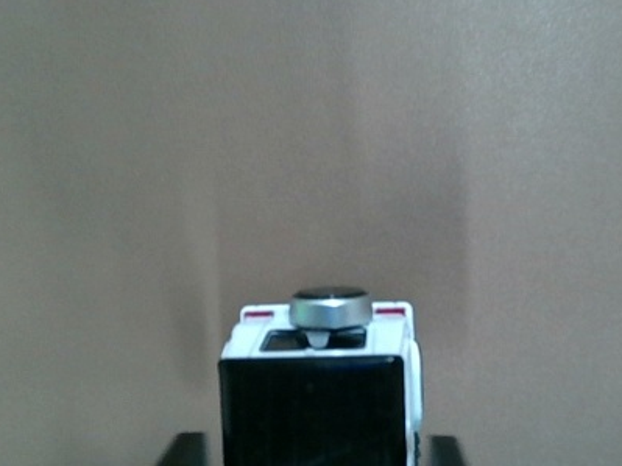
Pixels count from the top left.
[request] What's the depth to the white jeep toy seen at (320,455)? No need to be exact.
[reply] The white jeep toy seen at (320,455) sits about 12 cm away.
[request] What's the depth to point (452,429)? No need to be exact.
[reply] Point (452,429) sits about 15 cm away.
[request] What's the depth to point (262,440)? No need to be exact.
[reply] Point (262,440) sits about 12 cm away.
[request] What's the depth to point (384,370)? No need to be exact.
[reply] Point (384,370) sits about 12 cm away.
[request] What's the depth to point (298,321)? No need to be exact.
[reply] Point (298,321) sits about 13 cm away.
